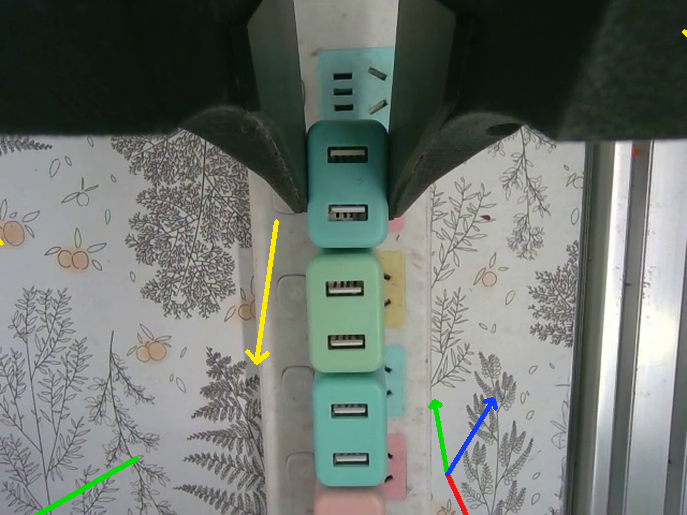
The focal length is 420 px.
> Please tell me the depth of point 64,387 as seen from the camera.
8.9 inches
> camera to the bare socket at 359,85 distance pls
6.8 inches
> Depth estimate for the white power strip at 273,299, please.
7.3 inches
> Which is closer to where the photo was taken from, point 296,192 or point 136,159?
Point 296,192
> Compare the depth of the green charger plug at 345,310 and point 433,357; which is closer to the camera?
The green charger plug at 345,310
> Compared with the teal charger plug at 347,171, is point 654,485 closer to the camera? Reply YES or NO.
NO
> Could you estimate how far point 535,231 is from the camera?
8.2 inches
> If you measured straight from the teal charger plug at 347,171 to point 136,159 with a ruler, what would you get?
5.3 inches
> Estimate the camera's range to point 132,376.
8.8 inches
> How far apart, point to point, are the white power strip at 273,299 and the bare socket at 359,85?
3.9 inches
